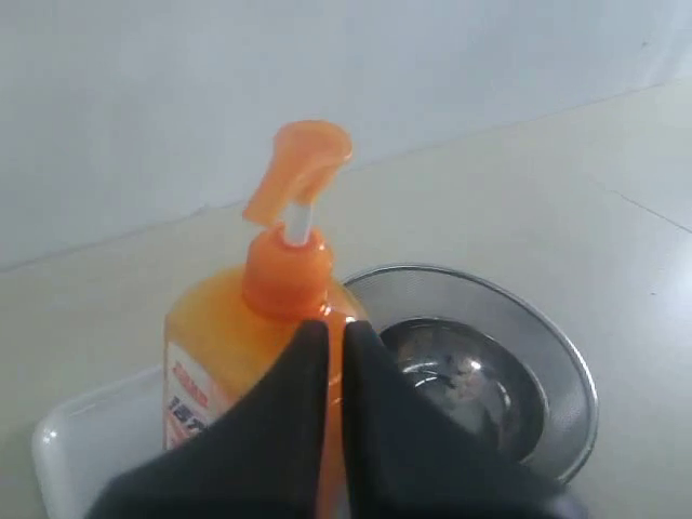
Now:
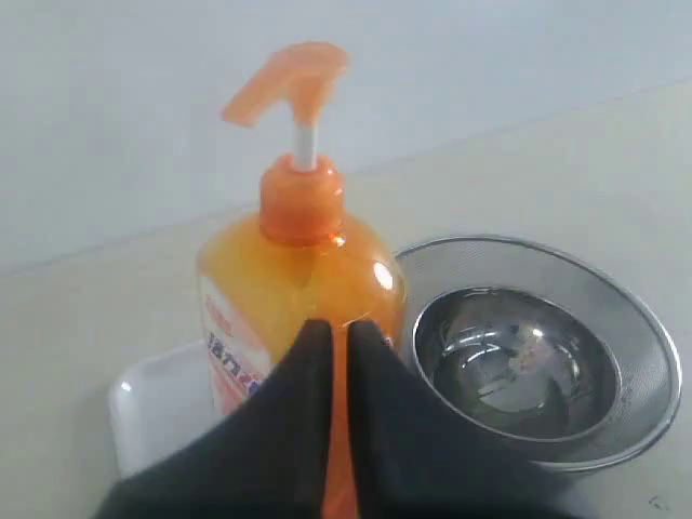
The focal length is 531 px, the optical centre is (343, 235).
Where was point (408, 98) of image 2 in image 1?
[345, 121]
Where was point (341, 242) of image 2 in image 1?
[326, 313]
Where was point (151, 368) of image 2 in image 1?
[83, 406]
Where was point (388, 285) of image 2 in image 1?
hidden
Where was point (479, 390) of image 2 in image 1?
hidden
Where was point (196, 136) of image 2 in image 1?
[128, 153]
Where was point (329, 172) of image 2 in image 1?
[321, 248]
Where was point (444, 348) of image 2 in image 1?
hidden
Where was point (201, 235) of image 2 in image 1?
[129, 254]
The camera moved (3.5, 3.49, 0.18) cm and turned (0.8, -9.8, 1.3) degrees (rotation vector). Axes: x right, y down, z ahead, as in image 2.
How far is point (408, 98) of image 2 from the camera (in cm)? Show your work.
Match in image 1: (345, 121)
Lens distortion: small
With the camera's turn undone = (345, 121) rotated by (-0.8, 9.8, -1.3) degrees = (434, 126)
Disparity in y = 126 - 98 = 28 px
Pixels from centre = 126 - 235 = -109 px
Depth = (focal length * move down - pixels from centre * move ahead) / disparity = (531 * 3.49 - (-109) * 0.18) / 28 = (1853.19 - (-19.62)) / 28 = 1872.81 / 28 = 66.9 cm
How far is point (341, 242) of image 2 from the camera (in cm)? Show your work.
Match in image 1: (326, 313)
Lens distortion: small
With the camera's turn undone = (326, 313) rotated by (-0.8, 9.8, -1.3) degrees = (419, 321)
Disparity in y = 321 - 242 = 79 px
Pixels from centre = 321 - 235 = 86 px
Depth = (focal length * move down - pixels from centre * move ahead) / disparity = (531 * 3.49 - 86 * 0.18) / 79 = (1853.19 - 15.48) / 79 = 1837.71 / 79 = 23.3 cm
